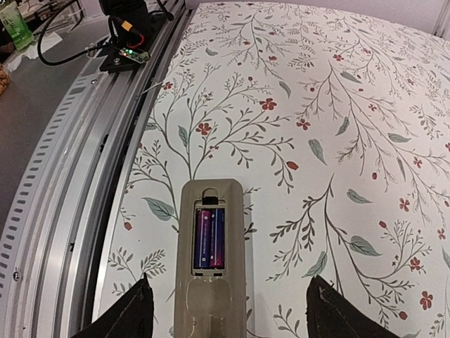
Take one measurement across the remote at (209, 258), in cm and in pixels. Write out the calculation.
Physical span ~ 4.7 cm
Edge pixels: (176, 258), (244, 258)
Span in pixels = 244 - 176 = 68 px
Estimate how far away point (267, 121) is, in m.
0.244
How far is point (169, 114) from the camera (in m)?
0.258
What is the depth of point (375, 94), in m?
0.264
